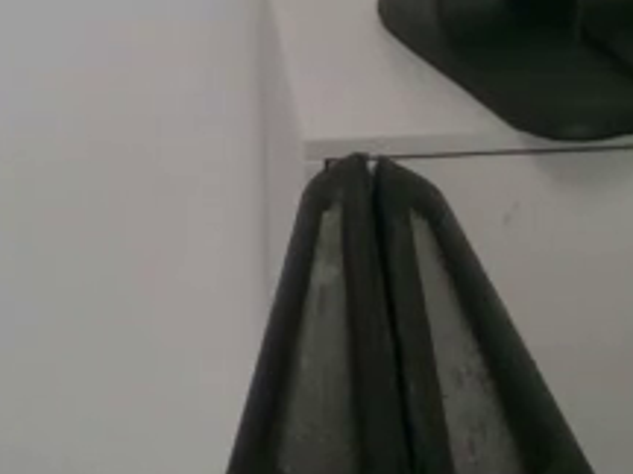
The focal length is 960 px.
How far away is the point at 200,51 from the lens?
1.916 ft

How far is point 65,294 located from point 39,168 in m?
0.097

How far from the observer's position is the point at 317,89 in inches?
15.41

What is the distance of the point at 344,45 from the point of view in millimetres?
438

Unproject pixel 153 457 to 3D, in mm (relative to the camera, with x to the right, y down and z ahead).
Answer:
(-129, 172, 742)

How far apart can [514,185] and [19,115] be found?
13.53 inches

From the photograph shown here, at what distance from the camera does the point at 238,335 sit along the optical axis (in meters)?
0.689

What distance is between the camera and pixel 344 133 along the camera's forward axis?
0.354 m

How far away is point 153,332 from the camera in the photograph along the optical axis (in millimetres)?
681

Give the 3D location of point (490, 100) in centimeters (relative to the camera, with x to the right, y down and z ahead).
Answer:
(6.7, -5.3, 37.5)

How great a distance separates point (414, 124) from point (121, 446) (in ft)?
1.516

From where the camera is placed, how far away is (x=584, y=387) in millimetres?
439

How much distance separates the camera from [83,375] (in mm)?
693

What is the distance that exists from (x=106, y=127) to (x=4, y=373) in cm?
20.9

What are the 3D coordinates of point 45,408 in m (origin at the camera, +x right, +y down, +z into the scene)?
(-0.203, 0.127, 0.705)

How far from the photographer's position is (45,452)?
0.726 meters
